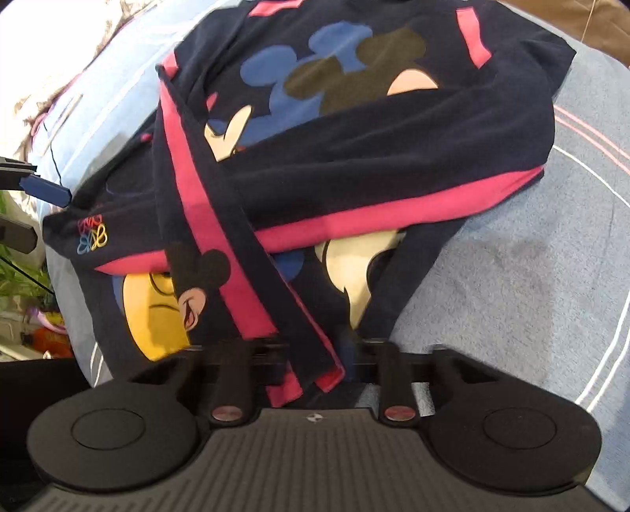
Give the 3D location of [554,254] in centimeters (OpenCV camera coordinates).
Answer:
(13.1, -0.5, 12.6)

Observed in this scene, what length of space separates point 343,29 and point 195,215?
0.205 m

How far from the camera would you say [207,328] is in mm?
159

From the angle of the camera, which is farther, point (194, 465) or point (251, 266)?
point (251, 266)

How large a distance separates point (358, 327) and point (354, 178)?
0.078 metres

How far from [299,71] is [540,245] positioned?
0.704 feet

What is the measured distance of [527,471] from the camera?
3.3 centimetres

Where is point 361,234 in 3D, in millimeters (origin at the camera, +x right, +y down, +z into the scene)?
(22, -16, 155)

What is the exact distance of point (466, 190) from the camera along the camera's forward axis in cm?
13.7

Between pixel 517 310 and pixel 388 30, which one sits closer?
pixel 517 310

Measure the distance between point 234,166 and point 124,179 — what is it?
0.136 metres

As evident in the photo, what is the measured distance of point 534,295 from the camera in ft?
0.423

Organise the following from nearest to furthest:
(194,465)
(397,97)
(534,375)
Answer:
(194,465), (534,375), (397,97)

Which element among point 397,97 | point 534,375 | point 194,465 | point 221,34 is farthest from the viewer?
point 221,34

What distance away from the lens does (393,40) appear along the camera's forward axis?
0.180 m

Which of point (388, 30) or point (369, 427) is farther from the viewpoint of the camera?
point (388, 30)

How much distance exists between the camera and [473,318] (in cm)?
13.6

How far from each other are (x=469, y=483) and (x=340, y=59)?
0.832ft

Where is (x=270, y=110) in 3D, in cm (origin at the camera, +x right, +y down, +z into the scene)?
(-3.8, -11.7, 20.0)

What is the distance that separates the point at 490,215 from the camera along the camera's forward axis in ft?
0.473

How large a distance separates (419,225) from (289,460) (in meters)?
0.129

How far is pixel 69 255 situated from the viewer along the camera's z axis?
0.210m

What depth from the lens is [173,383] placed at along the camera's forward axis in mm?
65
